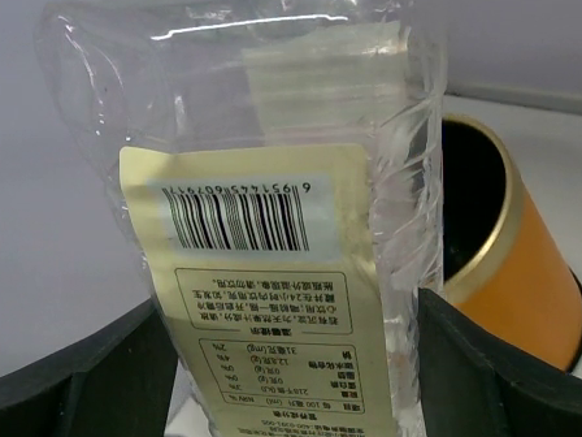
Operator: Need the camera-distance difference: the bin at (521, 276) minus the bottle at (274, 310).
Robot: 30 cm.
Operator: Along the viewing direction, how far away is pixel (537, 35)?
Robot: 70 cm.
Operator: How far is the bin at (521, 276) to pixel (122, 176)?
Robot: 39 cm.
